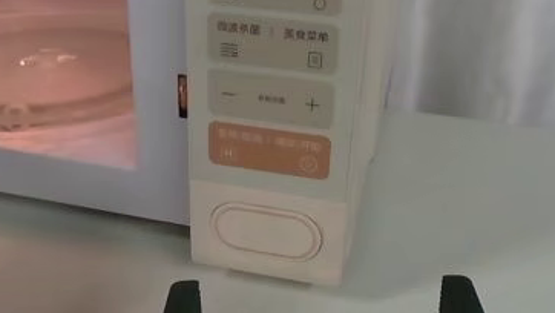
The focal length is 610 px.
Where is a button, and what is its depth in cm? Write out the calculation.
Position in the image: (256, 229)
Edges: (212, 222), (321, 240)
Size in pixels = sqrt((321 - 212)**2 + (240 - 222)**2) = 110 px
Real size ~ 5.6 cm
Depth = focal length * real size / size in pixels = 610 * 5.6 / 110 = 31.1 cm
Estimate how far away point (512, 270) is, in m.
0.35
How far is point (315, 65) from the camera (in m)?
0.26
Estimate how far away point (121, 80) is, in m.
0.44
